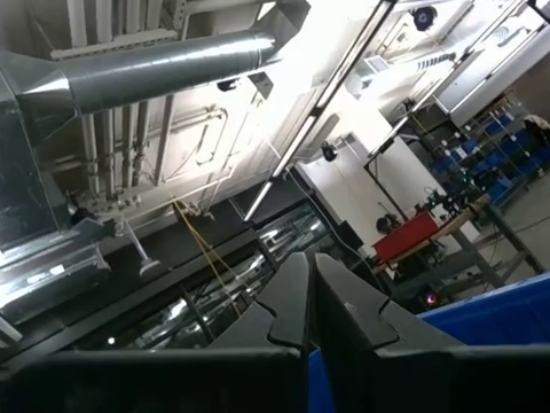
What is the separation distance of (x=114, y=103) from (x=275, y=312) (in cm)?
232.1

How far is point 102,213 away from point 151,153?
737mm

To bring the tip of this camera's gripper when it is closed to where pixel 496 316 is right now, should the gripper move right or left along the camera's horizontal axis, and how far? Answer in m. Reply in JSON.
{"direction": "right", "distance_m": 0.185}

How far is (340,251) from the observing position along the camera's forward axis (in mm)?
4577

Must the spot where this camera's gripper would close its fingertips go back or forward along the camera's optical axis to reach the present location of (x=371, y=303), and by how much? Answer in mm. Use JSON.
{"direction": "back", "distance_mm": 36}

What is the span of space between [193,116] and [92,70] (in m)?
1.525

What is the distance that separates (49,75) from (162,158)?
1843 mm

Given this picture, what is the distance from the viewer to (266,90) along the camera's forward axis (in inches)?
128.98

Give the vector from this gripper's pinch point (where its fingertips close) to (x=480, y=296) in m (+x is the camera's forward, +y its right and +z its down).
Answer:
(0.239, 0.182, 0.067)

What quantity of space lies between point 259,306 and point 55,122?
2.293m

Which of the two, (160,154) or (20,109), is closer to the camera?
(20,109)

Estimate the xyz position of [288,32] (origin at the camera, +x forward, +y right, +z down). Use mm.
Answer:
(2685, 95, -1257)

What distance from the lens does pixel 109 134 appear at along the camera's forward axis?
2942 millimetres

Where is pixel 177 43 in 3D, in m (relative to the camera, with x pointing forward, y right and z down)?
(2.273, -0.598, -0.997)

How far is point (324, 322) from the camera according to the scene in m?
0.089

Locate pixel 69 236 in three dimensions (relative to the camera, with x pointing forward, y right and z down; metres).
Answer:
(3.295, -1.806, 0.266)

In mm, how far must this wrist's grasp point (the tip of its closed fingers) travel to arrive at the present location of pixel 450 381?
70

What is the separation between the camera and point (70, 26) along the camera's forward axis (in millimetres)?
2091

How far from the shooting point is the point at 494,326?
0.333 metres

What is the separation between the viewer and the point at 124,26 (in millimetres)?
2271

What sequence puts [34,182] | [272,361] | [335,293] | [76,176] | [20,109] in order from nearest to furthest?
[272,361], [335,293], [20,109], [34,182], [76,176]

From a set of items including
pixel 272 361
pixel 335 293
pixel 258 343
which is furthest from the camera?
pixel 335 293

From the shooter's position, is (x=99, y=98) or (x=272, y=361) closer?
(x=272, y=361)

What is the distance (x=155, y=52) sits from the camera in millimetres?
2168

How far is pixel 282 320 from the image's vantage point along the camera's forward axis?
0.216 ft

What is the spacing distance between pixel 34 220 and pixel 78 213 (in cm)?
55.4
